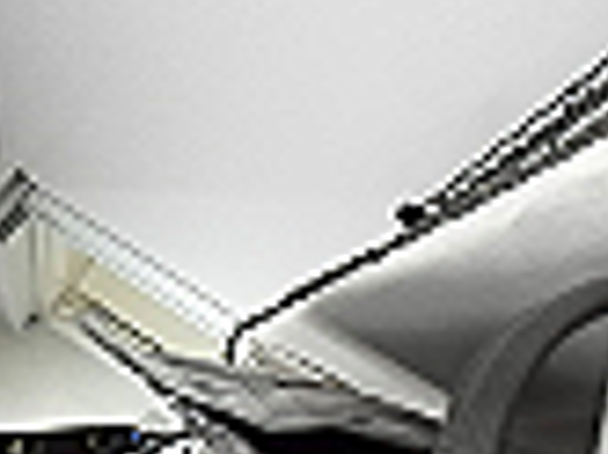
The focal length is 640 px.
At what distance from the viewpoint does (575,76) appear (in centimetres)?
64.7

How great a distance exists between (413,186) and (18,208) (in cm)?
115.4

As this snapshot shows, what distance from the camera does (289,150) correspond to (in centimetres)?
100.2

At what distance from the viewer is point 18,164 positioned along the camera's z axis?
62.01 inches

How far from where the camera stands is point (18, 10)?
3.486 ft

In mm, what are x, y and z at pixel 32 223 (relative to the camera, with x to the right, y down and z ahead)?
(-791, -9, 1935)

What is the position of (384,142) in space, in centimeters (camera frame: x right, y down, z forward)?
(11.2, -11.5, 87.7)

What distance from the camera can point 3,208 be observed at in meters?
1.573

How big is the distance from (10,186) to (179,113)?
713 mm

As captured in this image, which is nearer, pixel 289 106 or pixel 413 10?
pixel 413 10

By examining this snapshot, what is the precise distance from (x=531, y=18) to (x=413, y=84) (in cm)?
17.5

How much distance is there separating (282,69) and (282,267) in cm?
54.0

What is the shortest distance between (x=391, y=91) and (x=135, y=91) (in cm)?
48.2

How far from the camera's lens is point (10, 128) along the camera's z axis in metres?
1.431

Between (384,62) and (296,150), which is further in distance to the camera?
(296,150)

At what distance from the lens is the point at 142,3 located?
35.41 inches

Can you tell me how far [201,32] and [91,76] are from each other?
30.9 cm

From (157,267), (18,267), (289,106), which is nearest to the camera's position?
(289,106)

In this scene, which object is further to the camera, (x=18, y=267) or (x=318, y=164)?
(x=18, y=267)

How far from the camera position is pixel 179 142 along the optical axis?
1135 millimetres

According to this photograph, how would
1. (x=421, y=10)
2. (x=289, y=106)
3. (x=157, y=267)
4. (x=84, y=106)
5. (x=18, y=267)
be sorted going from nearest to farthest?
1. (x=421, y=10)
2. (x=289, y=106)
3. (x=84, y=106)
4. (x=157, y=267)
5. (x=18, y=267)

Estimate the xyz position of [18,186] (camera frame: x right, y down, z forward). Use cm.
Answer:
(-68.2, -9.6, 158.9)

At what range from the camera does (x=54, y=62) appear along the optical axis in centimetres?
112.4
